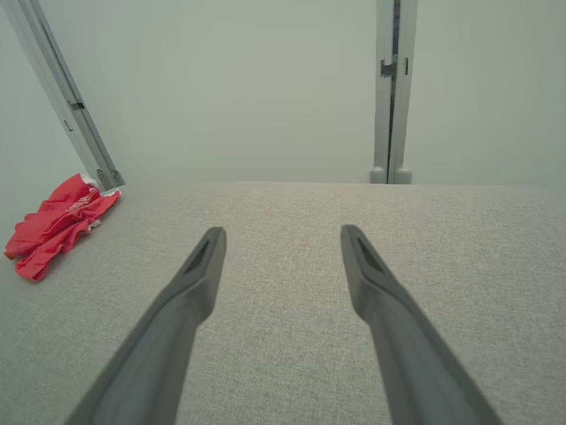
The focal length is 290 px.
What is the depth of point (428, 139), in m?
0.71
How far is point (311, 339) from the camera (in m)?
0.25
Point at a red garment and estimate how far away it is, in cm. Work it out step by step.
Position in the image: (46, 234)
Edges: (15, 265), (95, 187)
Size in the image = √((95 − 15)² + (265 − 187)²) = 112 px
True size ≈ 18.1 cm
Depth = focal length × true size / size in the image = 290 × 18.1 / 112 = 46.9 cm
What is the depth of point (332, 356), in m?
0.23
